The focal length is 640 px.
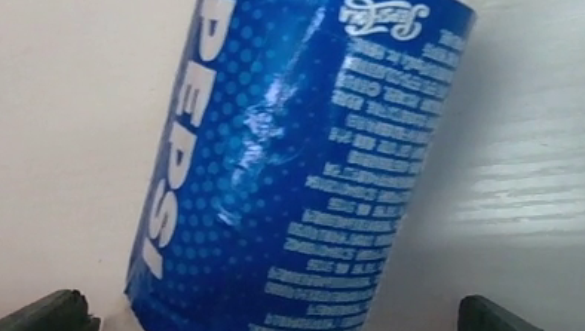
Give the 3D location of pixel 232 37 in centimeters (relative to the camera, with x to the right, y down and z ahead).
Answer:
(-1.0, -2.1, 11.0)

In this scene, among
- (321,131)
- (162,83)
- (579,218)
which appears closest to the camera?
(321,131)

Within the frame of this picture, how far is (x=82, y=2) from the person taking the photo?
207 mm

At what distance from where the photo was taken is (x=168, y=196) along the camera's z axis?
119mm

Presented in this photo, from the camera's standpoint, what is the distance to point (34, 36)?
0.22 meters

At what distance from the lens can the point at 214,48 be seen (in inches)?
4.41

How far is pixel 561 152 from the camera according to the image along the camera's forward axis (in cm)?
14.0

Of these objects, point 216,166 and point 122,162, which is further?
point 122,162

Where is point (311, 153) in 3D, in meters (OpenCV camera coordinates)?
(0.003, -0.002, 0.107)

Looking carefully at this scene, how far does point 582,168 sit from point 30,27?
0.576 feet

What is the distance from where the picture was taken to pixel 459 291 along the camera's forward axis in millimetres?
149

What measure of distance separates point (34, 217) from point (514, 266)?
15.5 cm

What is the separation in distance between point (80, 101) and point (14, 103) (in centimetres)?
3.1

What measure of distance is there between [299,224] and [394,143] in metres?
0.02

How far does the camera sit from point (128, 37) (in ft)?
0.65

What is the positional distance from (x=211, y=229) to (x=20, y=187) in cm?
13.3

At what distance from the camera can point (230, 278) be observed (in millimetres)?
112

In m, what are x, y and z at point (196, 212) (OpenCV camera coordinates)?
(-0.017, 0.009, 0.114)

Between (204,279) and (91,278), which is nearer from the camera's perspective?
(204,279)

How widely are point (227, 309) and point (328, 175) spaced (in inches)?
1.18

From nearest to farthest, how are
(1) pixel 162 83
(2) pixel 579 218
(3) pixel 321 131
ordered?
(3) pixel 321 131 → (2) pixel 579 218 → (1) pixel 162 83

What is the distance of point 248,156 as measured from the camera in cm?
10.8

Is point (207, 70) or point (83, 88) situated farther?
point (83, 88)
